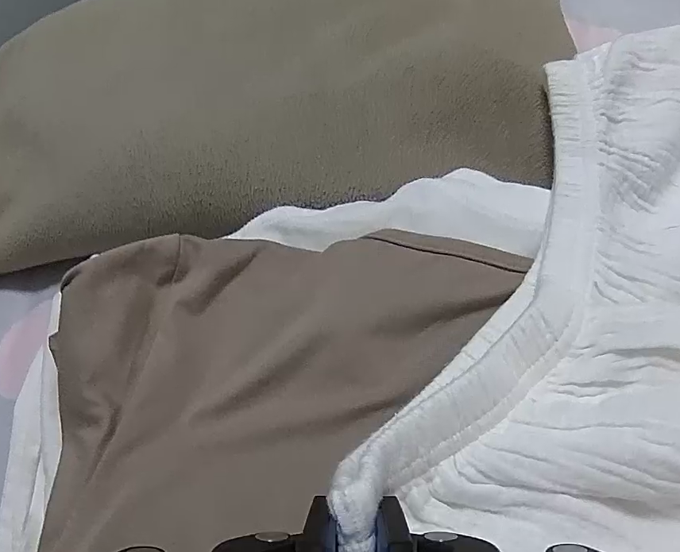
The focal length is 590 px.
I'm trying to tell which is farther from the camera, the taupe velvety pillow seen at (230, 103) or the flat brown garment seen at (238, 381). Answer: the taupe velvety pillow
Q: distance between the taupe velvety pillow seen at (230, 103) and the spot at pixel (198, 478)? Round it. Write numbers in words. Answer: twenty-two centimetres
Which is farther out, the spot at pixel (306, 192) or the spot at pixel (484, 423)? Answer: the spot at pixel (306, 192)
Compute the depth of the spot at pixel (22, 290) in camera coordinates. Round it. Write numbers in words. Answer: thirty-eight centimetres
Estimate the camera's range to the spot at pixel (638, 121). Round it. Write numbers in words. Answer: twenty-four centimetres
